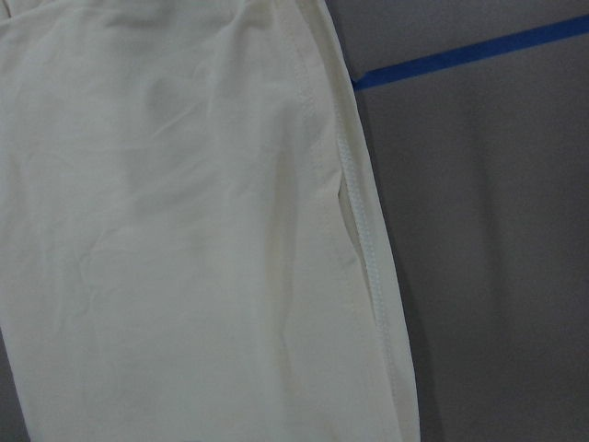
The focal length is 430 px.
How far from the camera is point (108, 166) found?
30.6 centimetres

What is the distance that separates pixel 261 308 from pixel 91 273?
0.442ft

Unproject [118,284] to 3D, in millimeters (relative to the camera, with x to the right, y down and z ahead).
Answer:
(-131, 48, 314)

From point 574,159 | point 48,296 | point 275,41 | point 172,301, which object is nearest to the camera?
point 574,159

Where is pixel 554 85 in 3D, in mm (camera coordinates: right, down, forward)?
(149, -77, 244)

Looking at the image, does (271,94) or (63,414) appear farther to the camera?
(63,414)

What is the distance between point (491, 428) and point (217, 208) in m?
0.22

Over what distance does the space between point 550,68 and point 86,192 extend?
0.31 metres

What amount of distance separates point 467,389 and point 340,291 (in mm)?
99

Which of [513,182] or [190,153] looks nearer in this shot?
[513,182]

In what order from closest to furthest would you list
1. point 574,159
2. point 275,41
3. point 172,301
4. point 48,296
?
point 574,159, point 275,41, point 172,301, point 48,296

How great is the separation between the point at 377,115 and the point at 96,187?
20.5 centimetres

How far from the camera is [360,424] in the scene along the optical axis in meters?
0.28

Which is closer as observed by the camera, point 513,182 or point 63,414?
point 513,182

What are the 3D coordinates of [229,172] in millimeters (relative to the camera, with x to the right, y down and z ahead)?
(-44, -31, 284)

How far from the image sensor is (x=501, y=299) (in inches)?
10.16

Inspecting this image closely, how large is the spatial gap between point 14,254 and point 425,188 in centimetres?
31.0

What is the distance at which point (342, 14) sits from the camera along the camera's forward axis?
270 mm

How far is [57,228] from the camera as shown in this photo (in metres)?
0.32

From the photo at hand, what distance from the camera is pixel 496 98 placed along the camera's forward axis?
0.827 feet

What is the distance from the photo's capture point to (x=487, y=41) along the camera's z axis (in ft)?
0.82

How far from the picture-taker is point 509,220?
254mm

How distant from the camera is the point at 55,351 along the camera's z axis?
33.0 centimetres
